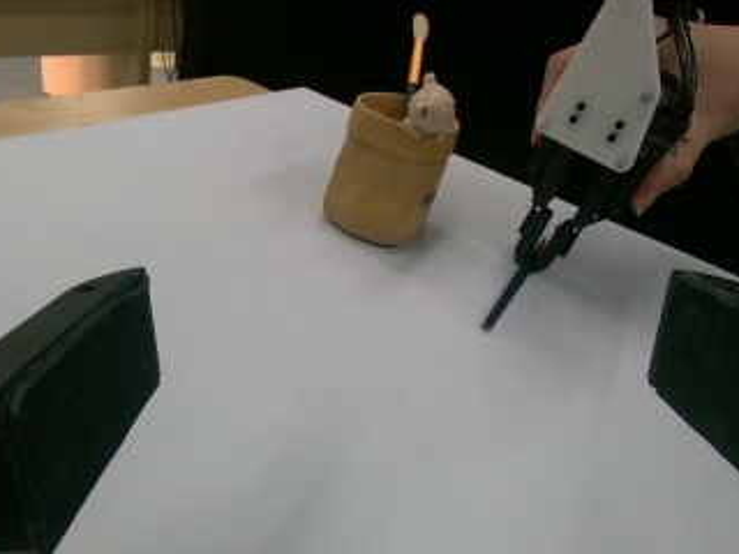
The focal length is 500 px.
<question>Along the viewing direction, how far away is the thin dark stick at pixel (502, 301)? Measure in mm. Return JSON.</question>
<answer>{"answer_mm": 308}</answer>
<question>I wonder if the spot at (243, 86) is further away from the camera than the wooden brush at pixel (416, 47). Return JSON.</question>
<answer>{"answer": true}</answer>
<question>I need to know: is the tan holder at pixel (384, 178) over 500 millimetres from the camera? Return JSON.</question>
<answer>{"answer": false}</answer>
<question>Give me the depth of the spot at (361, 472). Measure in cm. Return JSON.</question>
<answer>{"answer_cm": 18.7}</answer>
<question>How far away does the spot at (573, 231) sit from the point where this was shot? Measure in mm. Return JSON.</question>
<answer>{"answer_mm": 337}</answer>
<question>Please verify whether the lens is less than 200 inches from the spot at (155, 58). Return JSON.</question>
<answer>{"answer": true}</answer>
